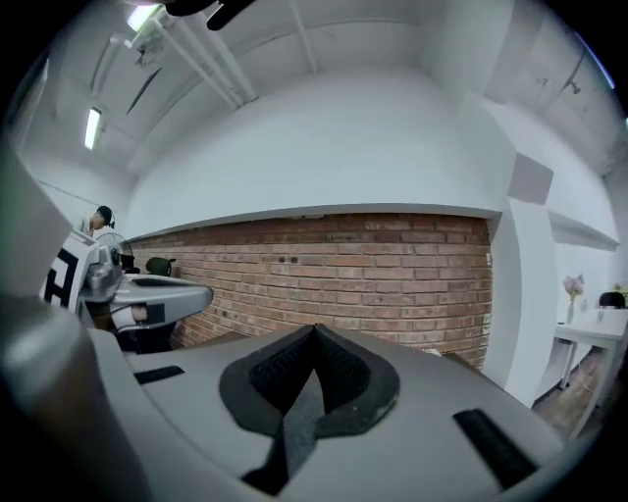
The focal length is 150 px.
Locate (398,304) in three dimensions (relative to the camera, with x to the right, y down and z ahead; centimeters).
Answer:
(36.9, 22.9, 58.9)

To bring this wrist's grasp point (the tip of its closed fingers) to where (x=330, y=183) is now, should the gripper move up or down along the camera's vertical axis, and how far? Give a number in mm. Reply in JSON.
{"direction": "up", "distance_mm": 359}

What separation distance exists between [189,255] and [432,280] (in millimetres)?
1604

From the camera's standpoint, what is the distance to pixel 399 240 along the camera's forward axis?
0.637 metres

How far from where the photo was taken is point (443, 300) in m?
0.536

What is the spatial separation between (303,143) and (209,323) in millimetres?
1263

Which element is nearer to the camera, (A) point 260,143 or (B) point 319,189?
(B) point 319,189

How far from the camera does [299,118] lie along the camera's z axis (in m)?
0.754

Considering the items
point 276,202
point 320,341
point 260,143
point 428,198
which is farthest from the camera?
point 260,143

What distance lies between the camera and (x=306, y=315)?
2.242ft

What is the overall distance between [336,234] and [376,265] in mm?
239

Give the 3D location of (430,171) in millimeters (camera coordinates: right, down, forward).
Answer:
(514, -368, 518)

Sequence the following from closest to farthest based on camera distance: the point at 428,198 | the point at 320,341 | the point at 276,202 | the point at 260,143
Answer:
1. the point at 320,341
2. the point at 428,198
3. the point at 276,202
4. the point at 260,143

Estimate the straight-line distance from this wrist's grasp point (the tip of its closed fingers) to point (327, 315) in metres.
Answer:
0.605

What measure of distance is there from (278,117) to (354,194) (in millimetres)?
862

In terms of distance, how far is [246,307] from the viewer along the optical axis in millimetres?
773

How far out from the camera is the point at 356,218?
2.316ft

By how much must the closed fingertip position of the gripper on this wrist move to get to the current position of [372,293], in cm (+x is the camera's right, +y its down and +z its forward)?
(26.1, 13.0, 52.2)

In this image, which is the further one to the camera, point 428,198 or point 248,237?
point 248,237

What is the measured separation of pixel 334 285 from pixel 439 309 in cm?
50.5

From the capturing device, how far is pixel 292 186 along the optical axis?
26.20 inches

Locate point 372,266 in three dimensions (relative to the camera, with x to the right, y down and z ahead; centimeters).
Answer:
(25.8, 6.1, 65.0)

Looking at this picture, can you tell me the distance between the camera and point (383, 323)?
591mm

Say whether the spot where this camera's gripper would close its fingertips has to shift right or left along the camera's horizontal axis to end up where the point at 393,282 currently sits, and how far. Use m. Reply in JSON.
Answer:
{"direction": "right", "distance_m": 0.357}

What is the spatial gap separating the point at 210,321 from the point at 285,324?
576 millimetres

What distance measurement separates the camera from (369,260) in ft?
2.157

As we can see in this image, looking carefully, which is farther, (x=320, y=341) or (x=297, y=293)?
(x=297, y=293)
